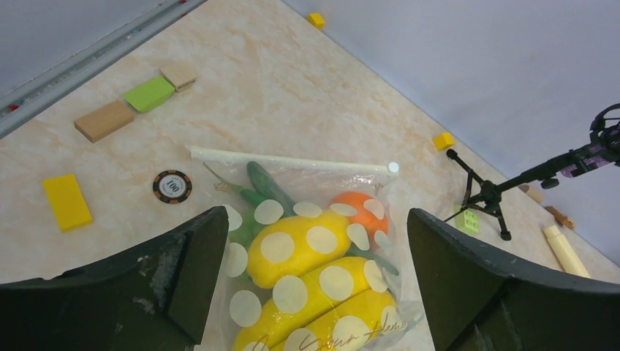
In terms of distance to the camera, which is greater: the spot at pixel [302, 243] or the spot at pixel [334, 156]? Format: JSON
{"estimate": "spot at pixel [334, 156]"}

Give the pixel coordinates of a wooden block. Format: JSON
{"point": [104, 120]}

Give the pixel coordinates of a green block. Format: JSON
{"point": [150, 92]}

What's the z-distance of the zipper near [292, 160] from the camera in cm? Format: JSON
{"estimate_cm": 42.0}

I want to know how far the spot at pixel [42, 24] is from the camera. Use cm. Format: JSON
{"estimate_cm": 33.1}

